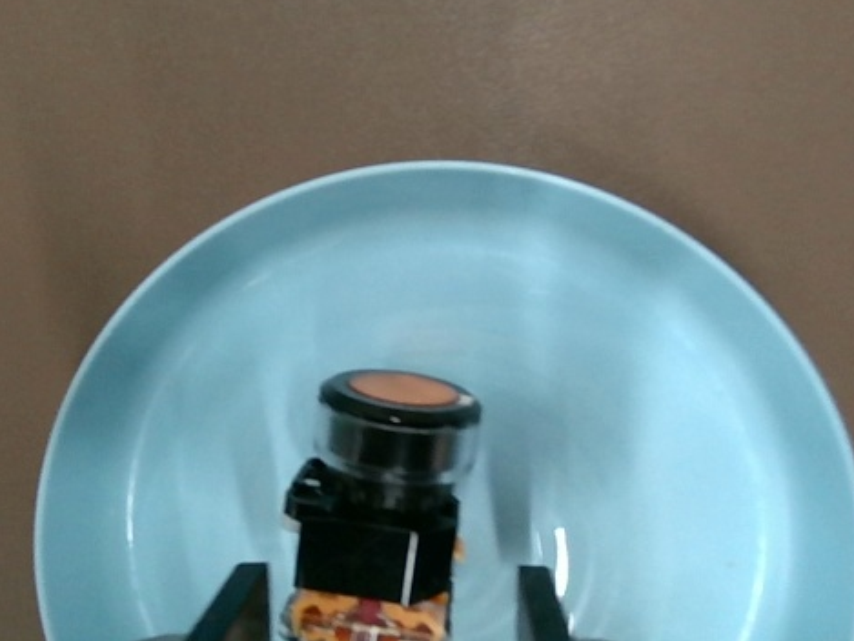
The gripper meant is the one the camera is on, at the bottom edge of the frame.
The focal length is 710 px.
Looking at the blue plate at pixel x=701, y=368 and the switch at pixel x=381, y=539, the one closer to the robot's fingers is the switch.
